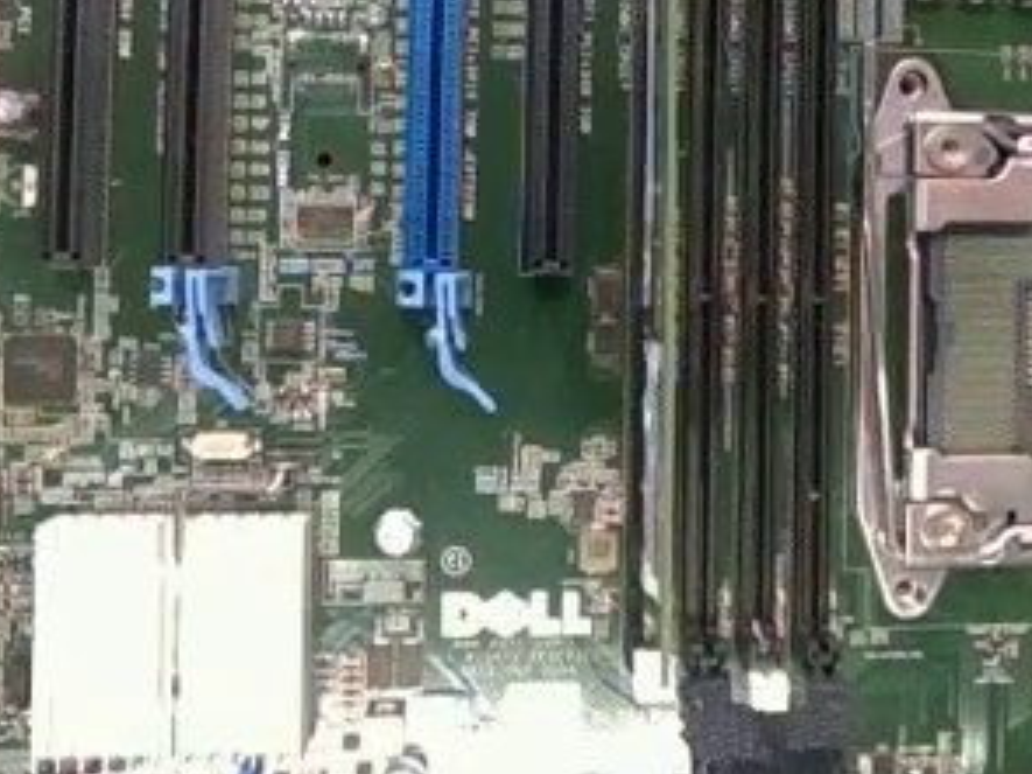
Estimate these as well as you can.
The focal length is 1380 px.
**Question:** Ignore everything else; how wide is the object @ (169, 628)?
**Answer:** Around 4.4 cm across.

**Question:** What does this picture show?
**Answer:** It shows a close-up of a green Dell computer motherboard with long expansion and memory slots, white blocks at the lower left and a metal-framed processor socket on the right.

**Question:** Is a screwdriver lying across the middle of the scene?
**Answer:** No, there is no screwdriver there.

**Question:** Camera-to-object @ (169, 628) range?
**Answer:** Approximately 23.2 cm.

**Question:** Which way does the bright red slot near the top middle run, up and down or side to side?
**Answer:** Up and down, but it's blue, not red

